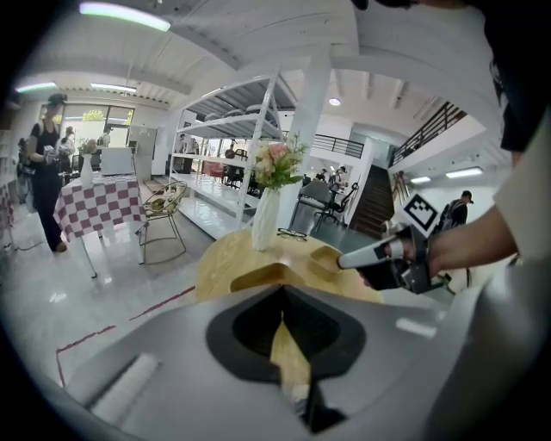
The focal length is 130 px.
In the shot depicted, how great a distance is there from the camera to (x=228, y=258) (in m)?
0.354

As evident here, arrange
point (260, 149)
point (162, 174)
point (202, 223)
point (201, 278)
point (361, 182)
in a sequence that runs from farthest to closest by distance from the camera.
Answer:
point (162, 174) > point (361, 182) > point (202, 223) > point (260, 149) > point (201, 278)

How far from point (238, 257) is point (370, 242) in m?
2.864

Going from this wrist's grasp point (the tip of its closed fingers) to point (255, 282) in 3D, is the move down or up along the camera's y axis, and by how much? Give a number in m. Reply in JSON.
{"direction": "down", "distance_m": 0.093}

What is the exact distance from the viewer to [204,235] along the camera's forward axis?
1.620 m

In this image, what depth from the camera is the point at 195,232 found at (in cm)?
162.3

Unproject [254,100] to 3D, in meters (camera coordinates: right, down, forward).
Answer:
(-0.307, -1.461, 1.236)

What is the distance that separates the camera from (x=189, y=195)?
2443 mm

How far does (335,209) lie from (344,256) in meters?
3.060

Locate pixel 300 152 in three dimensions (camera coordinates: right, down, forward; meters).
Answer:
(0.048, -0.158, 0.284)

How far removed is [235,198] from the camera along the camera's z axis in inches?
57.81

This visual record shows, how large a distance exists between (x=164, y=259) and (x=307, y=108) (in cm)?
213.6

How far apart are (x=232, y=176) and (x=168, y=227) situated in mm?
2193

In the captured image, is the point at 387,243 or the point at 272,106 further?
the point at 272,106

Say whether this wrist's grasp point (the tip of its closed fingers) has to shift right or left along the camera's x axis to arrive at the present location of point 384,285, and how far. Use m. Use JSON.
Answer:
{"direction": "right", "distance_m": 0.174}

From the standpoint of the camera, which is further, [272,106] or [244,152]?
[244,152]

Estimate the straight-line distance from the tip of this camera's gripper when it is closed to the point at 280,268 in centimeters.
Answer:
23.3

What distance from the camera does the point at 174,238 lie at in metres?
1.353

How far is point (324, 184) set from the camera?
1.771 meters

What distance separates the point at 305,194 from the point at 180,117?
2.540 metres

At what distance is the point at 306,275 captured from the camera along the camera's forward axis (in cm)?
37.8

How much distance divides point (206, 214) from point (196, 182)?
524 mm

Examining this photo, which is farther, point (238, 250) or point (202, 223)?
point (202, 223)

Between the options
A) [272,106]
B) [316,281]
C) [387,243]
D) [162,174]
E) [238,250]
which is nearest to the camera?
[387,243]

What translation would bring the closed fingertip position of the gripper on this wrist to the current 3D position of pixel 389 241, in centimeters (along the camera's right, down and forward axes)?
(16.4, -1.9, 5.6)

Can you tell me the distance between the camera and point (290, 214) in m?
1.605

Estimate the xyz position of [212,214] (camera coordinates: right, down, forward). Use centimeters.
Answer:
(-110.2, -9.4, 198.1)
